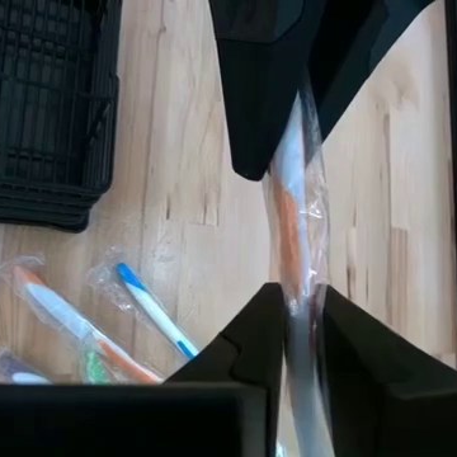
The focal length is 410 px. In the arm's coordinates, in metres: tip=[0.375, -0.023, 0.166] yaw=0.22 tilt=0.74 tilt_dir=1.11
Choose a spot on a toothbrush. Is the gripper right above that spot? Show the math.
Toothbrush: pixel (47, 300)
Going straight down, the gripper lands at: (132, 305)
Offset right in the picture ≈ -0.050 m
Offset up in the picture ≈ 0.002 m
Picture right, in the arm's axes = (cos(yaw), sin(yaw)) = (cos(0.22), sin(0.22)) = (0.976, 0.218)
Picture up, in the arm's axes = (-sin(yaw), cos(yaw)) = (-0.218, 0.976)
Move = offset right × picture right + offset up × picture up = -0.050 × (0.976, 0.218) + 0.002 × (-0.218, 0.976) = (-0.049, -0.009) m
Target = tip + move = (0.375, -0.023) + (-0.049, -0.009) = (0.326, -0.032) m
Length of the move = √((-0.049)² + (-0.009)²) = 0.050 m
Lined up (within 0.02 m)? 0.050 ≥ 0.02, so no
